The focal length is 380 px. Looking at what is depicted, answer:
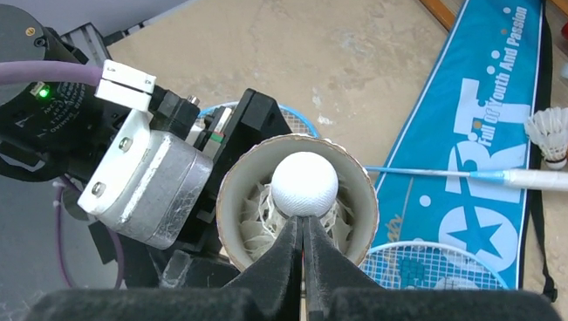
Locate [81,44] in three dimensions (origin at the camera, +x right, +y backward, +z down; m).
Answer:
(-0.351, -0.689, -0.201)

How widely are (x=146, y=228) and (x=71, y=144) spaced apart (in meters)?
0.097

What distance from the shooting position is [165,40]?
682 mm

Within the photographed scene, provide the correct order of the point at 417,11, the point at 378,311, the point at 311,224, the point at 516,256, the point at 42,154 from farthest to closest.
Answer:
the point at 417,11 > the point at 516,256 > the point at 42,154 > the point at 311,224 > the point at 378,311

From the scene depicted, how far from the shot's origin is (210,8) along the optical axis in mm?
696

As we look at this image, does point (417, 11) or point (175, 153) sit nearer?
point (175, 153)

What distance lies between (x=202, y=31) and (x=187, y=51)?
0.045m

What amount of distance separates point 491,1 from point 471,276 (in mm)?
417

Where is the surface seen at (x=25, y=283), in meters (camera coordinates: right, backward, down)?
(-0.370, -0.553, 0.177)

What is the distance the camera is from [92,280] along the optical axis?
0.543 meters

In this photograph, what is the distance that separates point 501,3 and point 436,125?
0.220 m

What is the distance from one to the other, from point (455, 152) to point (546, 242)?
0.574ft

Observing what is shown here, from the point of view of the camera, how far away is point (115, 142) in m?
0.159

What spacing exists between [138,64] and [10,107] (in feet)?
1.745

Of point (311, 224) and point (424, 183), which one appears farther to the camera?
point (424, 183)

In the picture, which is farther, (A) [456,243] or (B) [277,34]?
(B) [277,34]

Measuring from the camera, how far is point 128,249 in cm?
54.3

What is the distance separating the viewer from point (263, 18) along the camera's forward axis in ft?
2.214

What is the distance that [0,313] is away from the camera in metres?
0.542

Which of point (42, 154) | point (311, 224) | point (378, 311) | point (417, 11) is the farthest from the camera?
point (417, 11)

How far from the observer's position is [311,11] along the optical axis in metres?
0.669

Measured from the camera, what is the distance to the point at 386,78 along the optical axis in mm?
607

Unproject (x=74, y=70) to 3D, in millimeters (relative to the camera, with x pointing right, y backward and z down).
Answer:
(-83, -158, -36)
